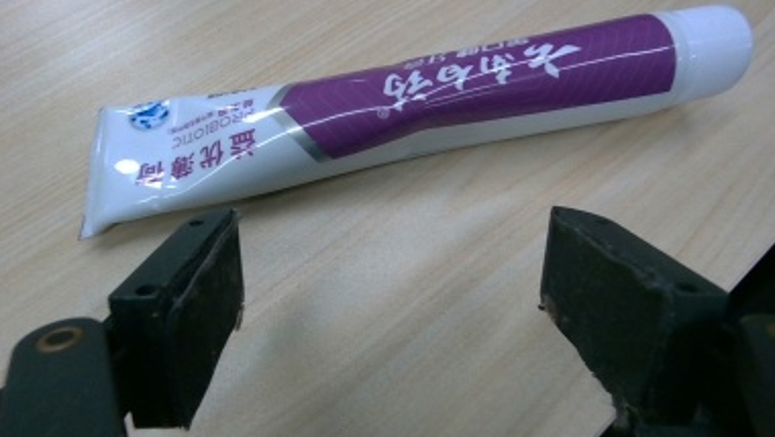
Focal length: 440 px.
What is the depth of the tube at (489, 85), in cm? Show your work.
True size: about 19.8 cm
Edges: (90, 174), (749, 28)
Size in pixels = sqrt((749 - 90)^2 + (174 - 28)^2) = 675 px
Distance = focal length * true size / size in pixels = 440 * 19.8 / 675 = 12.9 cm
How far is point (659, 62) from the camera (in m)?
0.122
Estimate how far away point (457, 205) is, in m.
0.137
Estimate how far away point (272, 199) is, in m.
0.141
